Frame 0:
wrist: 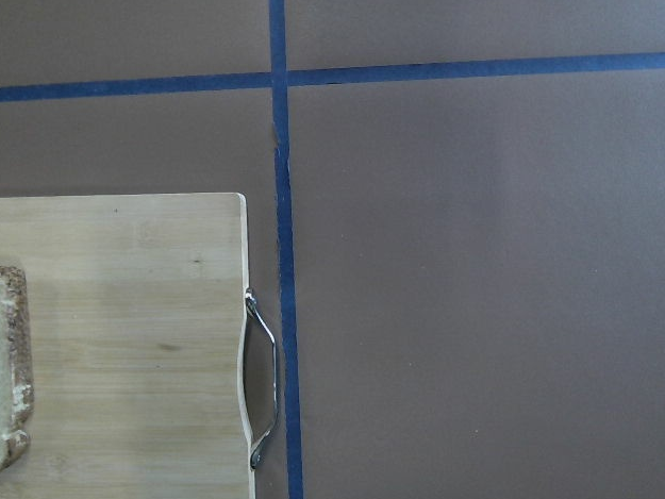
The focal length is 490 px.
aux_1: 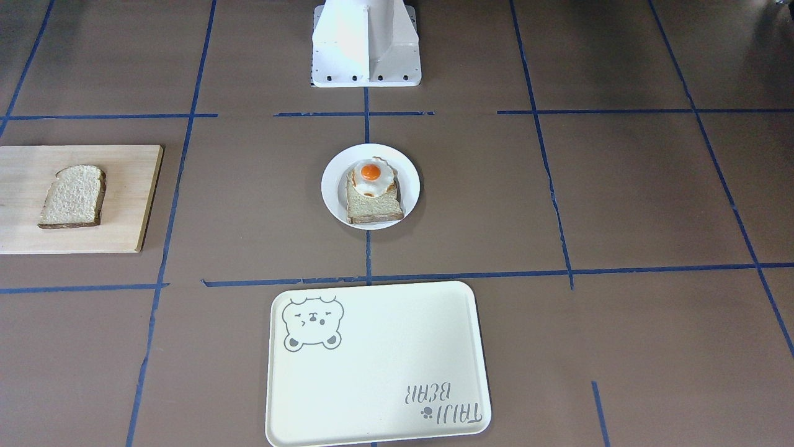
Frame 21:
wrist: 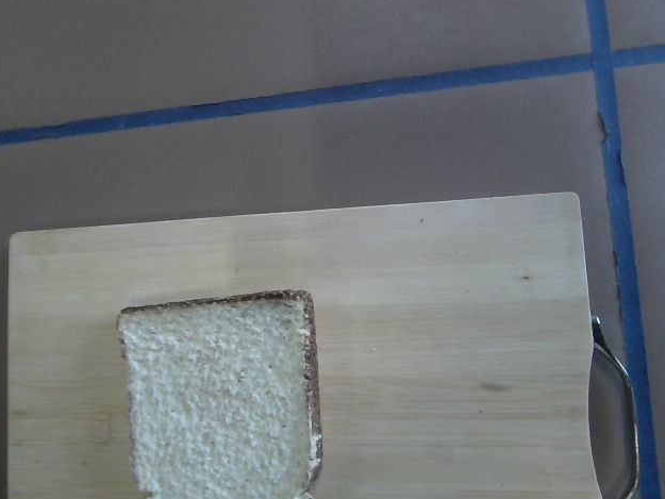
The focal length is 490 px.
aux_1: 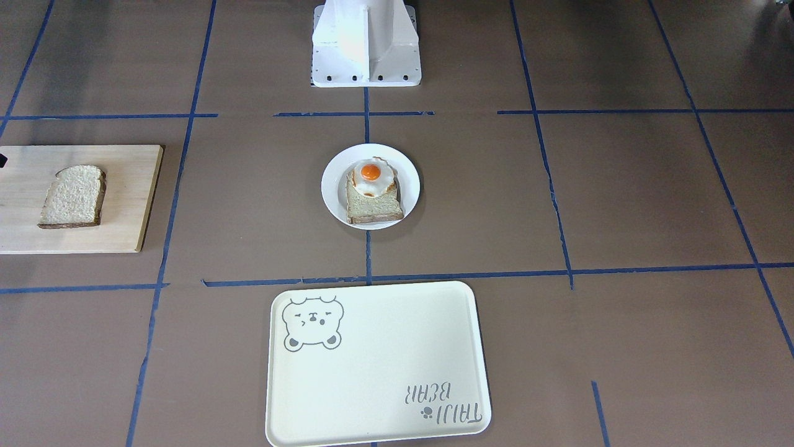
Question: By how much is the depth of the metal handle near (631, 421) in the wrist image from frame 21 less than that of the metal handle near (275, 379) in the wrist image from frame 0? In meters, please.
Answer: 0.075 m

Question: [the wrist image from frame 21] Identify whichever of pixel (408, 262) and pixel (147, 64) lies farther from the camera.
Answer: Pixel (147, 64)

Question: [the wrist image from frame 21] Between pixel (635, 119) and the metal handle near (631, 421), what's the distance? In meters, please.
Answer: 0.163 m

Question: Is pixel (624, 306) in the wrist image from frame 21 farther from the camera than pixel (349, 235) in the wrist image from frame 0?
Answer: Nope

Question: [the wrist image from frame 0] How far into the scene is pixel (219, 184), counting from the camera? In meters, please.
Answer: 0.330 m

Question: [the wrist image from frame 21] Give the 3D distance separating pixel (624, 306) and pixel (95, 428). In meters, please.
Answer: 0.306 m

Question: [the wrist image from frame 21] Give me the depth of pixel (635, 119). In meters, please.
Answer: 0.269 m

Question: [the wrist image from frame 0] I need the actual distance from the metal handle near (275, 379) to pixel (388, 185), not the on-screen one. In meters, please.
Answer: 0.150 m

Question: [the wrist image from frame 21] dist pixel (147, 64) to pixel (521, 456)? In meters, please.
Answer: 0.323 m

